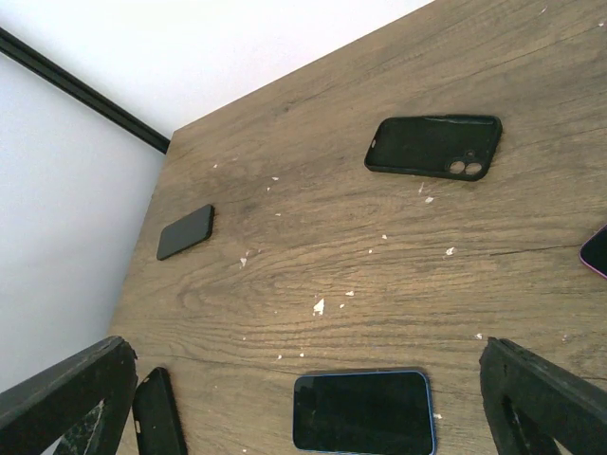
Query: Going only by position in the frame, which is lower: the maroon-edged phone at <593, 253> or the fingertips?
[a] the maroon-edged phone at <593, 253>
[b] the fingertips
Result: b
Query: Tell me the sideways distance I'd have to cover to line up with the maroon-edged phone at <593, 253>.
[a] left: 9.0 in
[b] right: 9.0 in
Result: b
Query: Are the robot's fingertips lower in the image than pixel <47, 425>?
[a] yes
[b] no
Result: b
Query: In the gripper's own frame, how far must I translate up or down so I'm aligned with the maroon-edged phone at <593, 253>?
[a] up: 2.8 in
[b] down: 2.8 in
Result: b
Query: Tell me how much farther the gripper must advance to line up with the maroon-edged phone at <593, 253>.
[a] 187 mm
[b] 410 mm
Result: a
